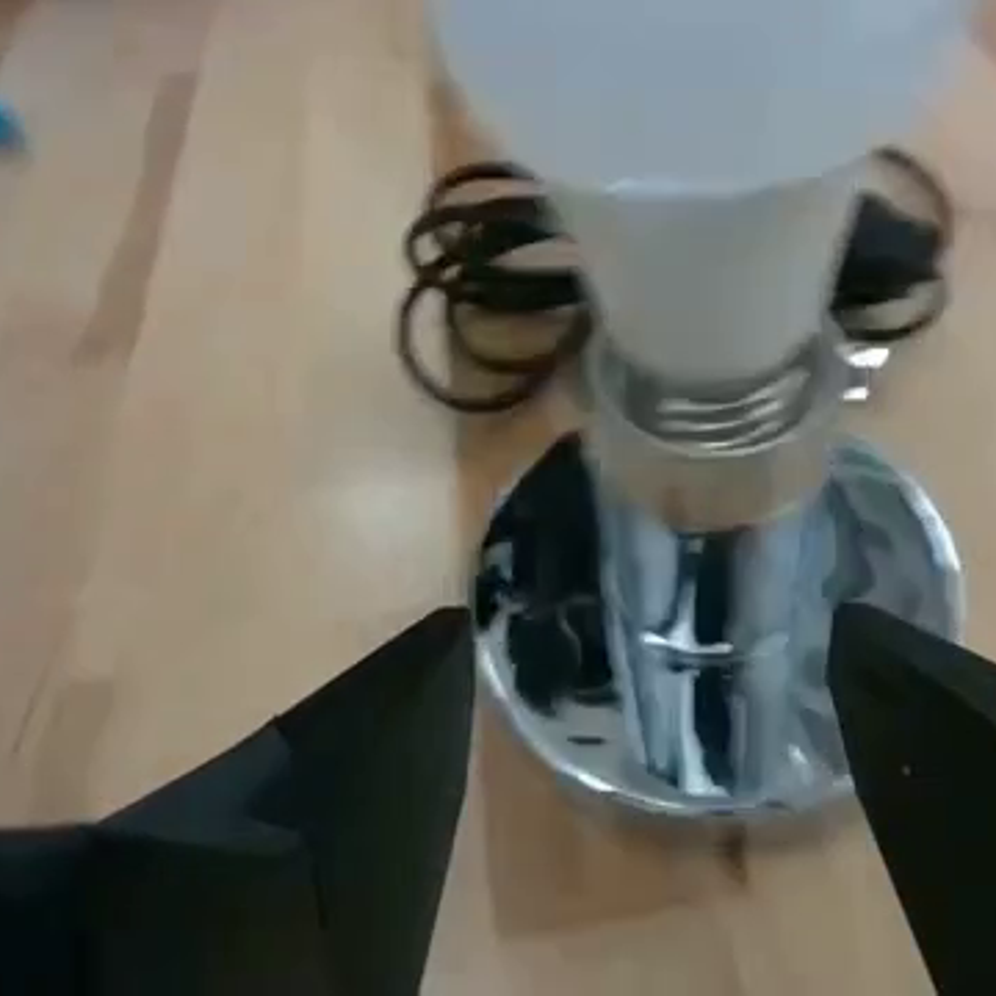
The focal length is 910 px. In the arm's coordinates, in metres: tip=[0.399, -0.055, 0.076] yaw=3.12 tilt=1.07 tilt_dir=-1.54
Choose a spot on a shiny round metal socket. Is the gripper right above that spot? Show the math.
Shiny round metal socket: pixel (684, 637)
Going straight down, the gripper lands at: (693, 862)
Gap right in the picture ≈ 0.001 m
Gap up in the picture ≈ 0.032 m
Picture right, in the arm's axes = (cos(yaw), sin(yaw)) = (cos(3.12), sin(3.12)) = (-1.000, 0.022)
Picture up, in the arm's axes = (-sin(yaw), cos(yaw)) = (-0.022, -1.000)
Move = gap right × picture right + gap up × picture up = 0.001 × (-1.000, 0.022) + 0.032 × (-0.022, -1.000) = (-0.002, -0.032) m
Goal = tip + move = (0.399, -0.055) + (-0.002, -0.032) = (0.397, -0.087) m
Length of the move = √((-0.002)² + (-0.032)²) = 0.032 m
Lined up (within 0.02 m)? 0.032 ≥ 0.02, so no
